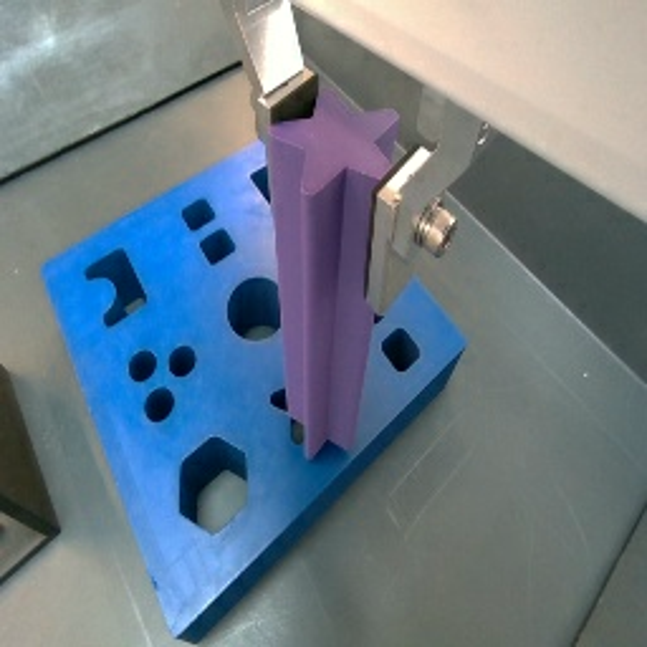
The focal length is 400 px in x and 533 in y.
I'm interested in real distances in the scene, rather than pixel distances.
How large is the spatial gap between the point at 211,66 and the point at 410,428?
0.402 meters

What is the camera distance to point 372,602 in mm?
250

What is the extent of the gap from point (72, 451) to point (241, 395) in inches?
5.40

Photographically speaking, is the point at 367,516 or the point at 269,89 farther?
the point at 367,516

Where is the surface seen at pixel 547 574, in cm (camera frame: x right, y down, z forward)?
(15.4, 12.6, 26.0)

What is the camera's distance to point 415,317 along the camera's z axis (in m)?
0.285

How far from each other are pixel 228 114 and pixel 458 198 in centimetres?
26.8

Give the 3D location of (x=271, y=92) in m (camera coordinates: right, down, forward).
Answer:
(-0.014, -0.055, 0.125)

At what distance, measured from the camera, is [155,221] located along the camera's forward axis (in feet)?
1.031

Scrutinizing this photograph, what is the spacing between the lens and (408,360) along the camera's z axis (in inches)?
11.49

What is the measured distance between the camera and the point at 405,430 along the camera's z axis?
11.80 inches

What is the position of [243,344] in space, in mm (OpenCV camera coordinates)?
(-49, 11, 270)

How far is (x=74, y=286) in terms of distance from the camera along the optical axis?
284 millimetres

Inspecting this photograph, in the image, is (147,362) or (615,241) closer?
(147,362)

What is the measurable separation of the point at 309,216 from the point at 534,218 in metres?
0.304

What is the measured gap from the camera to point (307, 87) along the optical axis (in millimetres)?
132

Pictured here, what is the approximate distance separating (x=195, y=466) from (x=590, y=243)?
1.080ft

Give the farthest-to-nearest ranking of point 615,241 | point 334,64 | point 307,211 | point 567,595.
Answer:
1. point 334,64
2. point 615,241
3. point 567,595
4. point 307,211

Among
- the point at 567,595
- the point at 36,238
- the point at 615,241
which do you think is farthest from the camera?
the point at 36,238

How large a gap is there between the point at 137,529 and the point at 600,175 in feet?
0.768

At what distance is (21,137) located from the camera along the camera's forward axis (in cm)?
39.8

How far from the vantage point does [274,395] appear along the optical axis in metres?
0.257

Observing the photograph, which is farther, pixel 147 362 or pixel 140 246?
pixel 140 246
